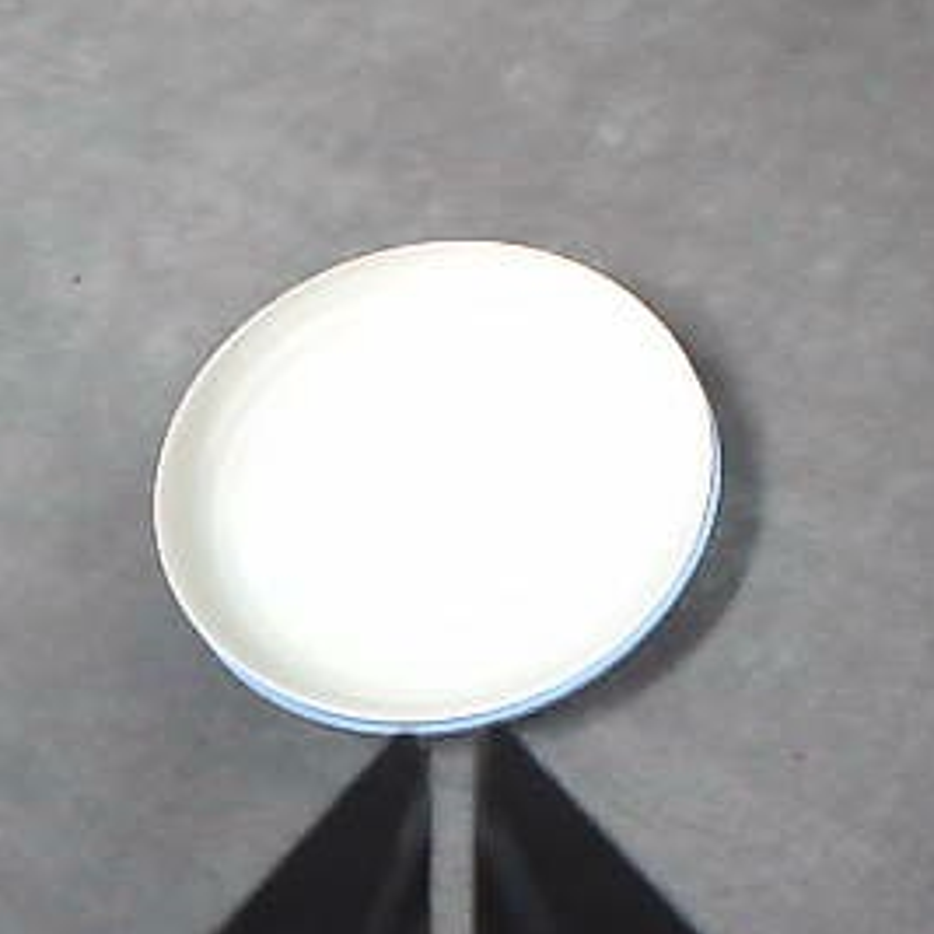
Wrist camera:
To pick up the white plate, how wide is it across? Tell me briefly. Best guess: 20.1 cm.
What's the camera depth reading for the white plate? Answer in a sentence. I'd say 57.6 cm.
